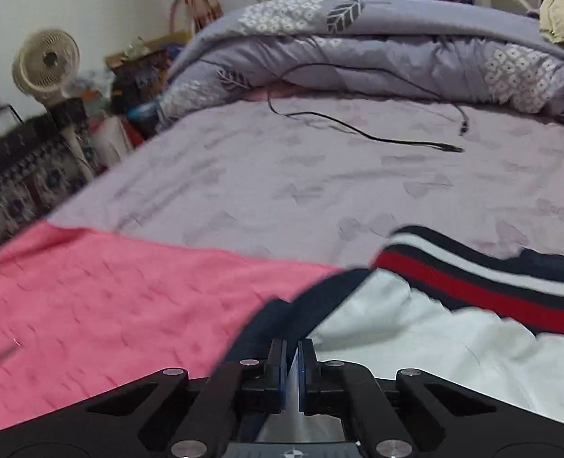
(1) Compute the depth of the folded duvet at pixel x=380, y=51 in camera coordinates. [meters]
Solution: 0.544 meters
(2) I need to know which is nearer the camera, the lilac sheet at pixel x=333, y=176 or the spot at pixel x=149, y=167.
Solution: the lilac sheet at pixel x=333, y=176
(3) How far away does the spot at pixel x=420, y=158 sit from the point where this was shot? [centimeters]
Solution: 37.4 centimeters
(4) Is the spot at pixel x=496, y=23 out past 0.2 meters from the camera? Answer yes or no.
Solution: yes
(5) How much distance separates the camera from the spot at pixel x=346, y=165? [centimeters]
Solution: 38.9 centimeters
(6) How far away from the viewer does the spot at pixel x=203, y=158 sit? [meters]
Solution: 0.496 meters
